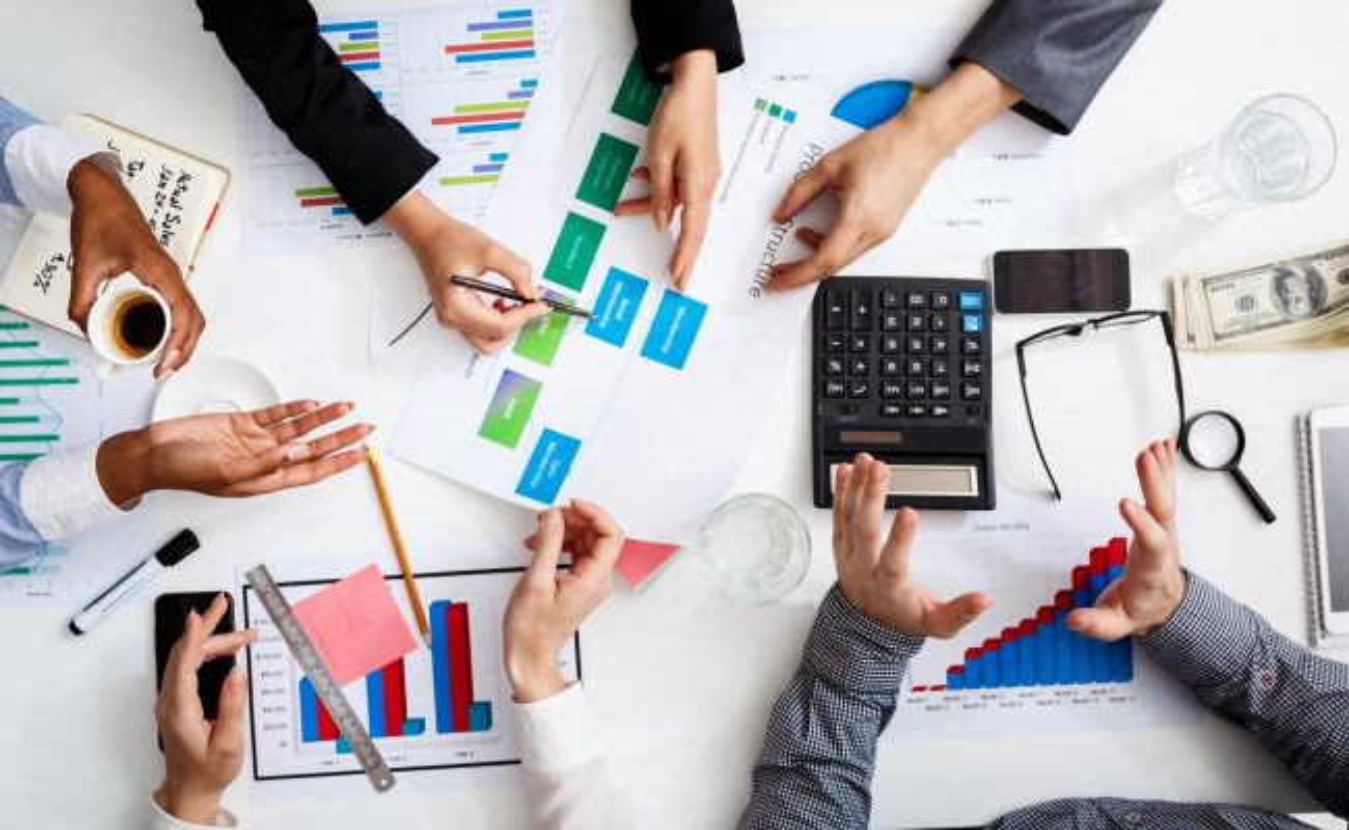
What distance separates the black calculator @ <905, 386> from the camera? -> 46.0 in
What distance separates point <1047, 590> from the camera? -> 46.4 in
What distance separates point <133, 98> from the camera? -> 46.5 in
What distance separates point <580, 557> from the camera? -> 45.2 in
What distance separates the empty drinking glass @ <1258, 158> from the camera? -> 46.3 in
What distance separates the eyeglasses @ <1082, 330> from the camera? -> 46.4 in
